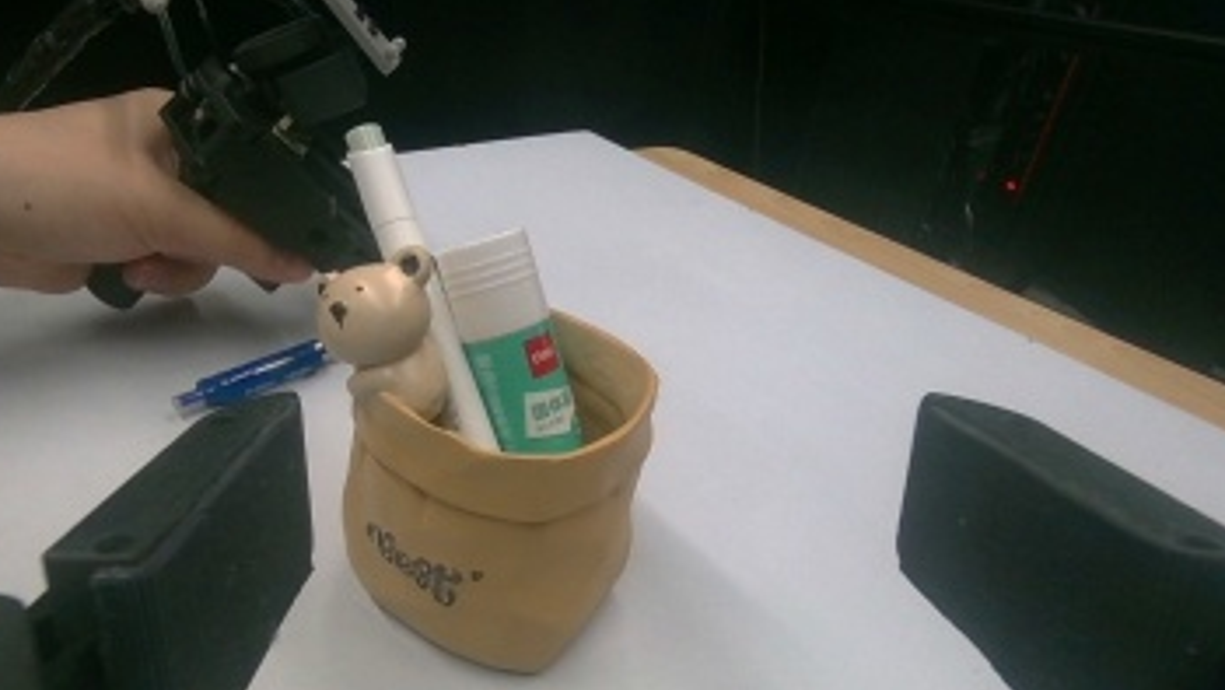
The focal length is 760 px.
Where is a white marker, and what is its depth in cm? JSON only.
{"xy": [369, 148], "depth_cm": 20.3}
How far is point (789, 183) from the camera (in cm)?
154.8
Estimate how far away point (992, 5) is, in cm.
102.8
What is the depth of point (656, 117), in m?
1.483
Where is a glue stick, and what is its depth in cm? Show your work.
Location: (488, 271)
Opposite edges: (470, 362), (550, 337)
Size in the image = √((550 − 470)² + (362 − 337)²) = 84 px
True size ≈ 2.2 cm
Distance = focal length × true size / size in the image = 760 × 2.2 / 84 = 19.9 cm
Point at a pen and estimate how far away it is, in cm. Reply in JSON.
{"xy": [292, 362], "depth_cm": 31.3}
